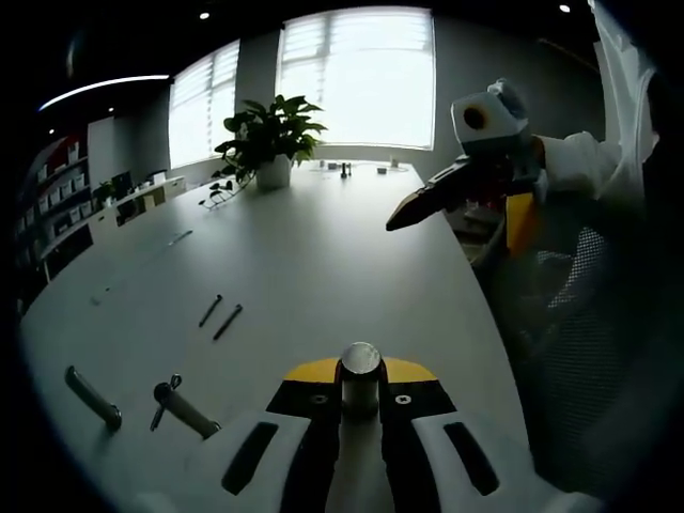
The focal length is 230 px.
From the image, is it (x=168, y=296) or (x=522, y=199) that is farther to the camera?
(x=168, y=296)

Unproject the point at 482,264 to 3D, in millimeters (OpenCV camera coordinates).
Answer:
(185, 4, 296)

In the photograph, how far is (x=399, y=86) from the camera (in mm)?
1796

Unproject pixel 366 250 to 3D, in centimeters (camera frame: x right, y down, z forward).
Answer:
(1.5, -1.7, 34.6)

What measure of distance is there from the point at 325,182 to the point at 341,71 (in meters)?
1.977

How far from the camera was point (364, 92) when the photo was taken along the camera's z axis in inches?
74.63

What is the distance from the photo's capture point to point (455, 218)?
90.56 inches

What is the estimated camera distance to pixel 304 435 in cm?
5.2

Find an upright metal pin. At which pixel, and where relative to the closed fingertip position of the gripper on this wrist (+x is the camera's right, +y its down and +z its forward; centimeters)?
(360, 364), offset (-0.1, -0.7, -1.1)

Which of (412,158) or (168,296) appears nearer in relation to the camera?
(168,296)

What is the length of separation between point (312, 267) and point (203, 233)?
302 mm

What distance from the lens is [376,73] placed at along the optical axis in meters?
1.760

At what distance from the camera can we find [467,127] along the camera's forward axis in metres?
0.179

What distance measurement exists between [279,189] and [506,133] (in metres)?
0.742

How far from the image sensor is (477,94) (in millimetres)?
153

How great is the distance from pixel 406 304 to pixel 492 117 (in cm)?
21.2

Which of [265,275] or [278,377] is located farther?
[265,275]

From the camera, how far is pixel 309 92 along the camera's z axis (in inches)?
77.75
